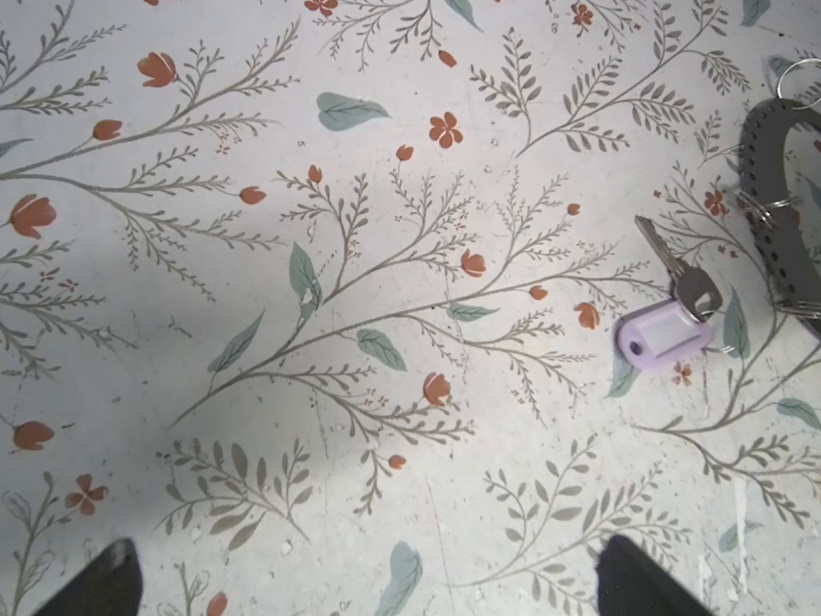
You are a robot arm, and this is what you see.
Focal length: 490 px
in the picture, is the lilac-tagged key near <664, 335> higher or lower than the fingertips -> Higher.
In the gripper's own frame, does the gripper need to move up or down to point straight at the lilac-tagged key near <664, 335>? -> Down.
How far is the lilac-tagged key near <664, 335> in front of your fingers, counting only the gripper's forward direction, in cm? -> 12.1 centimetres.
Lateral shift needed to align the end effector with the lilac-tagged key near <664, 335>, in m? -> Right by 0.134 metres.
